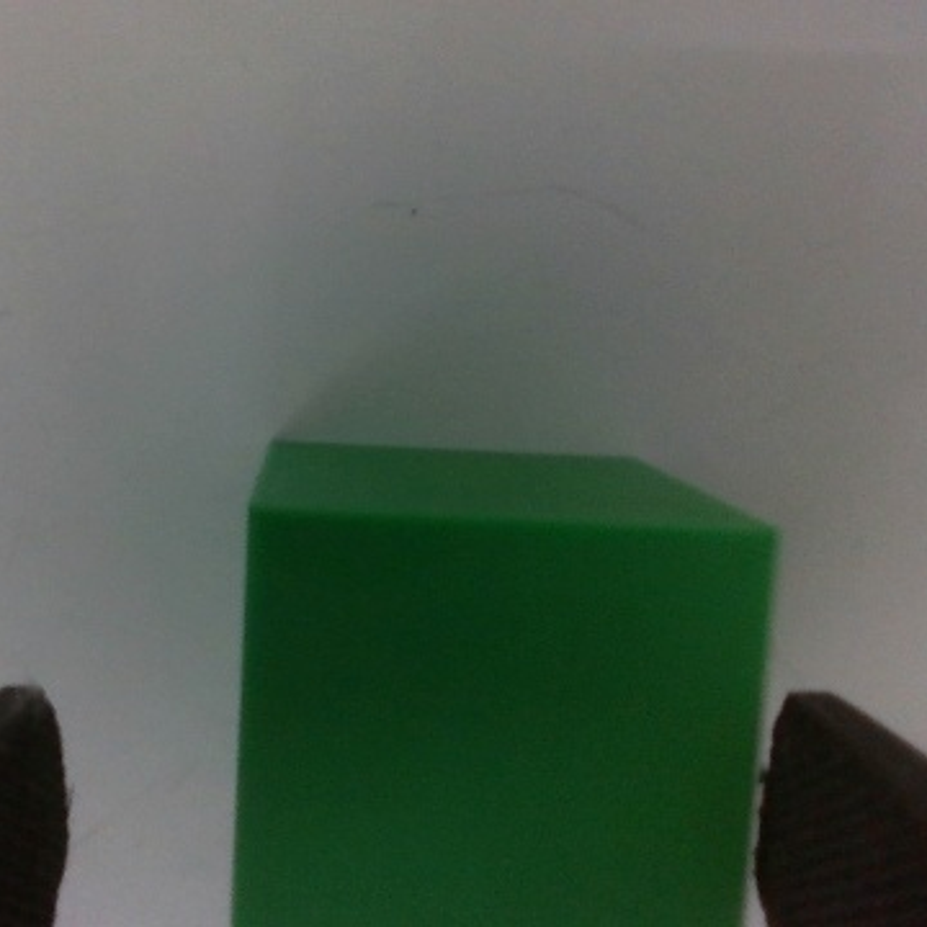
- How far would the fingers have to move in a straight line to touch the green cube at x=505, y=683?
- The green cube at x=505, y=683 is 1.4 cm away.
